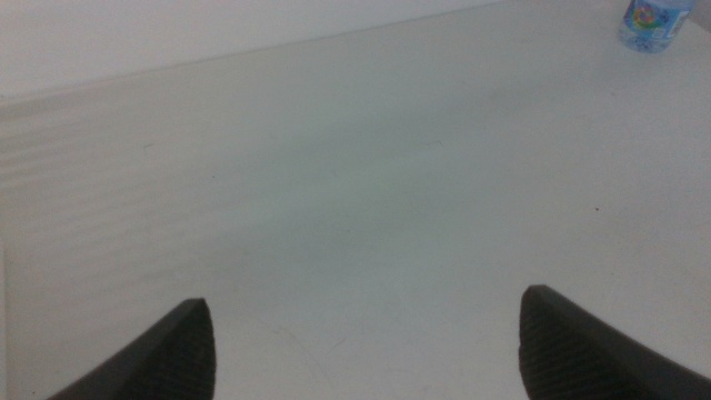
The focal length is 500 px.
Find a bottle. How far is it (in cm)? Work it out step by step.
Location: (658, 22)
Endpoints: (620, 26), (680, 26)
Apparent size = 680 − 620 = 60 px
Physical size ≈ 6.9 cm
Depth = focal length × physical size ÷ apparent size = 500 × 6.9 ÷ 60 = 57.5 cm
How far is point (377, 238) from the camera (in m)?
0.429
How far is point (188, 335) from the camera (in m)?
0.101
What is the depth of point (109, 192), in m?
0.448
